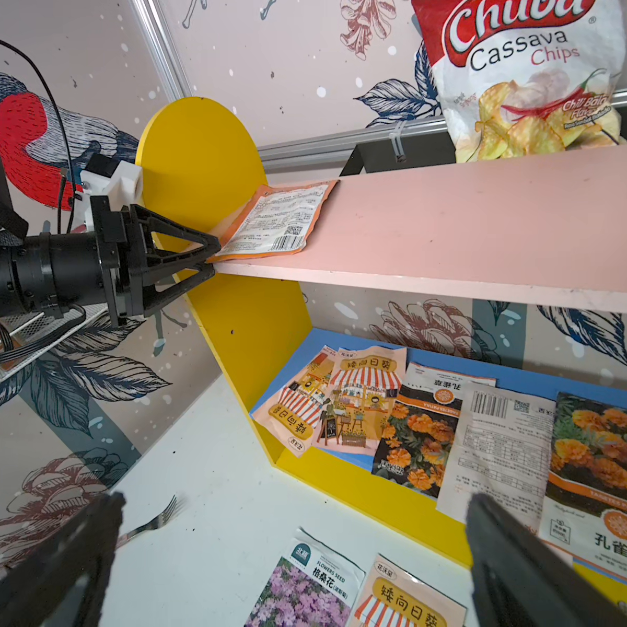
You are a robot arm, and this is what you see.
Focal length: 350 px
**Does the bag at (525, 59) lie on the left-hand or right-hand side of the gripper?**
Right.

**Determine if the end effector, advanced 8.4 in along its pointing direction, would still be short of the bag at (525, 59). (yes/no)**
Yes.

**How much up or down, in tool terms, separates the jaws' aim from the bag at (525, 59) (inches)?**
5.4 in up.

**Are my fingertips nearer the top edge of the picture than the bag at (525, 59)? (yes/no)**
No.

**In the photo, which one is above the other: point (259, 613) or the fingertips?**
The fingertips.

